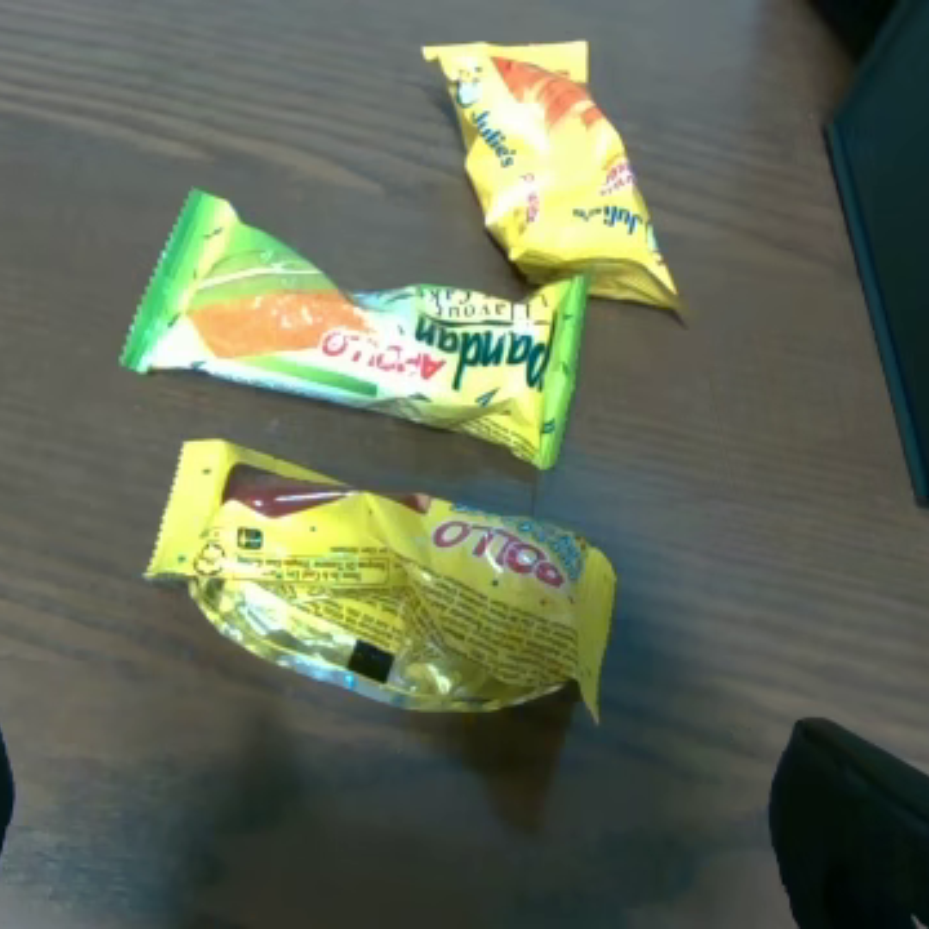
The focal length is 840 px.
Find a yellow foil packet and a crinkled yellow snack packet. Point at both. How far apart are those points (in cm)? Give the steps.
Yellow foil packet: pixel (427, 602), depth ≈ 18.4 cm
Crinkled yellow snack packet: pixel (566, 215), depth ≈ 25.5 cm
Difference in the image plane ≈ 11.6 cm
Depth difference = 25.5 − 18.4 = 7.1 cm
Total distance = √(difference in the image plane² + depth difference²) = √(11.6² + 7.1²) = 13.6 cm
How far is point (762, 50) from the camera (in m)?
0.36
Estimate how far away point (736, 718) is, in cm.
20.2
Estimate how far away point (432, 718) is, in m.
0.20
